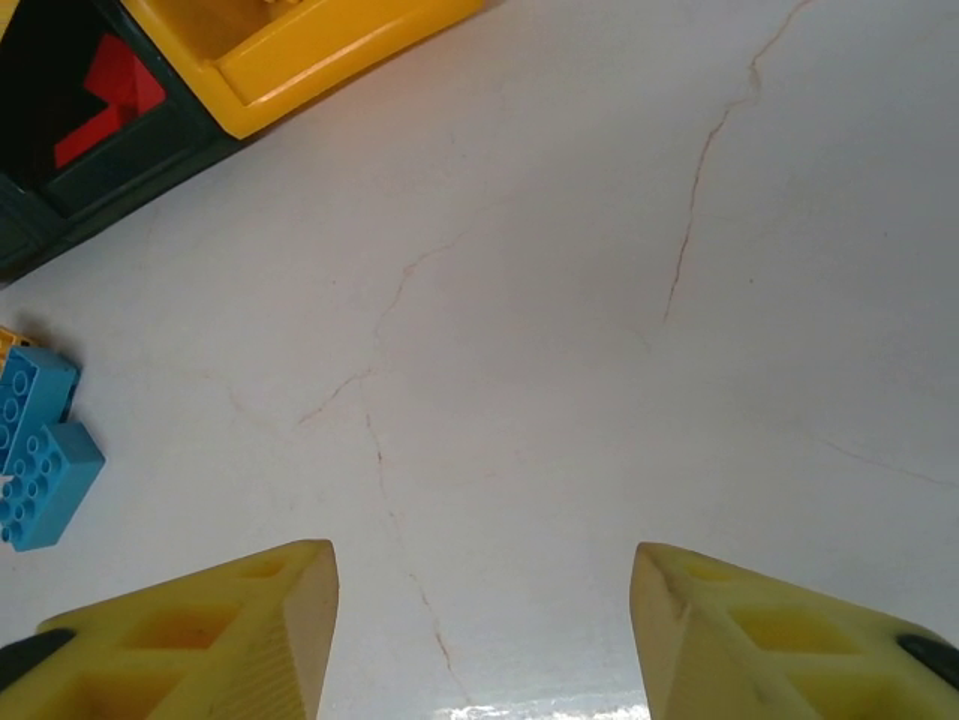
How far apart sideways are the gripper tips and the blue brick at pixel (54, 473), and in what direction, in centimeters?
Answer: That's 21.9 cm left.
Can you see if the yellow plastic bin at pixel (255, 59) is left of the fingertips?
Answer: yes
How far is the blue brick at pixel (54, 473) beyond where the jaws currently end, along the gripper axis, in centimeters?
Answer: Close to 17.0 cm.
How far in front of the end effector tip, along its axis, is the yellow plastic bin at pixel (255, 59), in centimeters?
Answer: About 18.4 cm, forward only.
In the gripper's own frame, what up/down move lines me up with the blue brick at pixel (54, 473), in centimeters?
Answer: You'd move 11.4 cm down.
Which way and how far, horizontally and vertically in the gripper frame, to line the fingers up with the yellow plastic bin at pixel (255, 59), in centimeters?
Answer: Shift 8.9 cm left and 7.5 cm up.
